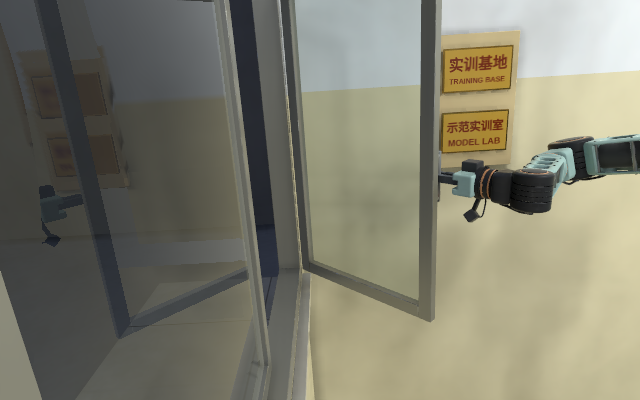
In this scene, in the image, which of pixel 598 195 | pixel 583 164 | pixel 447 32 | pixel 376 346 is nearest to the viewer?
pixel 583 164

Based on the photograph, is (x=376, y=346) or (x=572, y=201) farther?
(x=376, y=346)

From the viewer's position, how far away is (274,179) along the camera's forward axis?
4.220 ft

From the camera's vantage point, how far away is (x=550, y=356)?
164.8 cm

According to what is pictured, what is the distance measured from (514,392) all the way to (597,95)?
115.7 centimetres

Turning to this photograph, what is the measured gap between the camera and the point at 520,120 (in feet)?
4.50

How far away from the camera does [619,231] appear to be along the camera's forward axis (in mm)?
1488

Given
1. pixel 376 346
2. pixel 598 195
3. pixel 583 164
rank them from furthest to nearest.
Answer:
pixel 376 346 > pixel 598 195 > pixel 583 164

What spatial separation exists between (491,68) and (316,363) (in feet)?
4.00

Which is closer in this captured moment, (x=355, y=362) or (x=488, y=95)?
(x=488, y=95)

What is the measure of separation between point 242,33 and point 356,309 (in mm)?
3230

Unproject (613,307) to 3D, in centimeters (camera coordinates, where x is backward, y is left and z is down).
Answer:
(-158.1, -108.8, 39.8)

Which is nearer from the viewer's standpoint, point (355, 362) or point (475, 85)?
point (475, 85)

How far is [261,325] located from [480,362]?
115.3cm

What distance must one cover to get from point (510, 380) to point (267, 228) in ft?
10.35

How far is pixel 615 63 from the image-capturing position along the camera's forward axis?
4.323 ft

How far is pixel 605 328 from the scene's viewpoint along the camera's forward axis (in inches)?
63.35

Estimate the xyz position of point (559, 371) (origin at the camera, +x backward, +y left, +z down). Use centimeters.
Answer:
(-166.9, -93.7, 67.1)

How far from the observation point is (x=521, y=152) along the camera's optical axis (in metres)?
1.40

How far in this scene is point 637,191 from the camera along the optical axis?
1444 mm

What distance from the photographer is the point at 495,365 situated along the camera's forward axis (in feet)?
5.45

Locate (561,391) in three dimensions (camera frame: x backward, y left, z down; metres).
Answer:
(-1.698, -0.961, 0.762)

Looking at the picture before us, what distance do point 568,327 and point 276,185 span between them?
4.038ft
